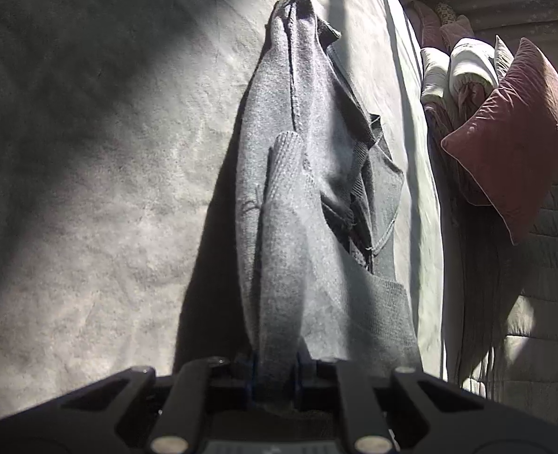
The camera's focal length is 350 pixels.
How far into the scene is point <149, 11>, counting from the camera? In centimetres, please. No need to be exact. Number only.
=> 16
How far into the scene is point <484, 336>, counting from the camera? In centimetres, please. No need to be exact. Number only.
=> 96
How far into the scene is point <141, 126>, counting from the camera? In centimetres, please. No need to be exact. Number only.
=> 16
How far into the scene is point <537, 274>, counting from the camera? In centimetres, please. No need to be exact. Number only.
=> 99
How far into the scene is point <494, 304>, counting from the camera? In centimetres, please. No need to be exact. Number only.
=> 100
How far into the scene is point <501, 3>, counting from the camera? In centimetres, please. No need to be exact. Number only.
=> 165
